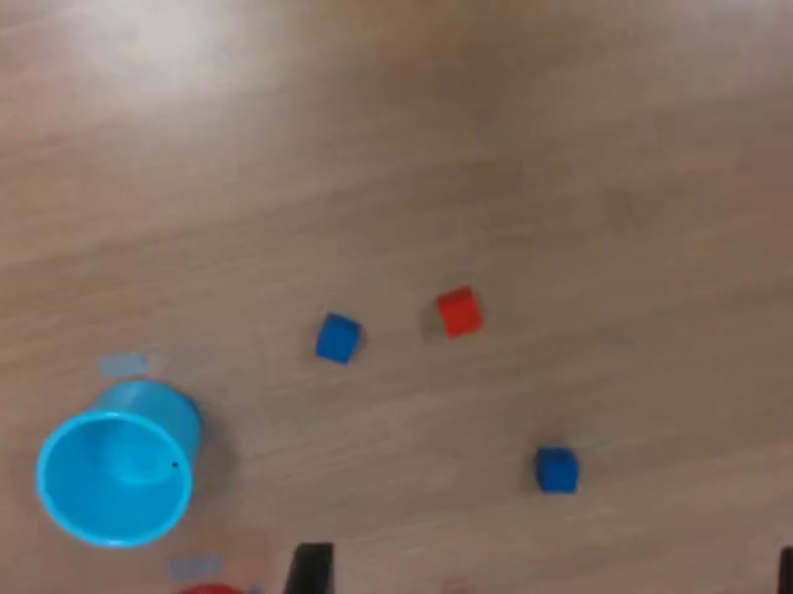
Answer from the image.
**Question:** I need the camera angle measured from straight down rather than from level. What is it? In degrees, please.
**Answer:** 16°.

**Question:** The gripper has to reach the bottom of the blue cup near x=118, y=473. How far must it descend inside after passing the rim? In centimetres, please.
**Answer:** 6.8 centimeters.

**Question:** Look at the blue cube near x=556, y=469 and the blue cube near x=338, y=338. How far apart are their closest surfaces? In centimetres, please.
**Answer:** 17.0 centimeters.

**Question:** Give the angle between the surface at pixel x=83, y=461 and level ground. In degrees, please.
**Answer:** 76°.

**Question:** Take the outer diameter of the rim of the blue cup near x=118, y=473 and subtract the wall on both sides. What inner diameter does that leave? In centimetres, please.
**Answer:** 9.0 centimeters.

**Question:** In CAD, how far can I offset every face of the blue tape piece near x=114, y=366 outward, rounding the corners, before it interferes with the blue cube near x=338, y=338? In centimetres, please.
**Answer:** 12.5 centimeters.

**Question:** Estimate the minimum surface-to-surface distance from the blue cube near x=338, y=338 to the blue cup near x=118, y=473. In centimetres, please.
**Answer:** 9.9 centimeters.

